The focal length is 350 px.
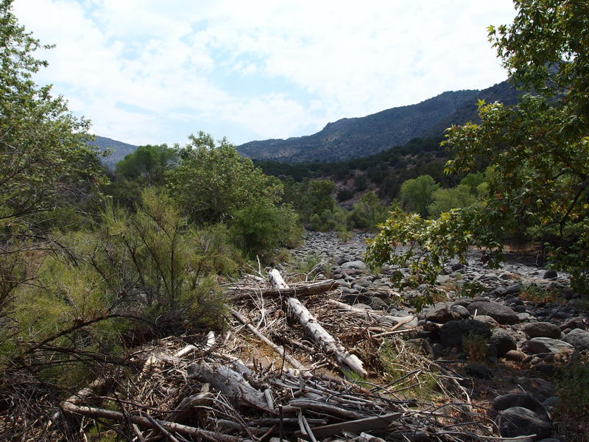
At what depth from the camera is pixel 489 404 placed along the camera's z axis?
392cm

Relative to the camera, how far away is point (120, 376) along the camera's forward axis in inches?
117

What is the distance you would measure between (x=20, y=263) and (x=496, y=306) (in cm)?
746

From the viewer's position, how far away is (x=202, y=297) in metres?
4.73

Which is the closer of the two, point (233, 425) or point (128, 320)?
point (233, 425)

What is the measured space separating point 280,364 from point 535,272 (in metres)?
10.8

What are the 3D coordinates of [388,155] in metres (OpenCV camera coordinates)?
(15.98, -11.22, 59.59)

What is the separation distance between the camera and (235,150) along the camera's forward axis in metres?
17.7

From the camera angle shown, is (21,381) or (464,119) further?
(464,119)

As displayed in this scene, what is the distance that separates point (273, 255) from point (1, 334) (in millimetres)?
11363

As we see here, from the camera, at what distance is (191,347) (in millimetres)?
3896

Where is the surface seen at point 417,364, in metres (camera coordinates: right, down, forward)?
(1.56, 1.82, 4.44)

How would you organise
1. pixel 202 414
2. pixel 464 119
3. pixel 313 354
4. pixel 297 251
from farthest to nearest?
pixel 464 119, pixel 297 251, pixel 313 354, pixel 202 414

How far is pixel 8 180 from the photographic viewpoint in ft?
9.14

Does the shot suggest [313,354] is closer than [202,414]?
No

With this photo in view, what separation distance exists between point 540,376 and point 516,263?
402 inches

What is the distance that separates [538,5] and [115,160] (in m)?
62.8

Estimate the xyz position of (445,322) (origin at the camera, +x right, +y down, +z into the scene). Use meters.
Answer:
(2.70, 1.81, 6.27)

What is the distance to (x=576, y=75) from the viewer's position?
4.10m

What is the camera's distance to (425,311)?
668 centimetres

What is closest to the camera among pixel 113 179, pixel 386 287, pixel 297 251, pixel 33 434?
pixel 33 434

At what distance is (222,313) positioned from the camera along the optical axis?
15.6 ft

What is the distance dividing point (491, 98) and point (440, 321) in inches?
2727
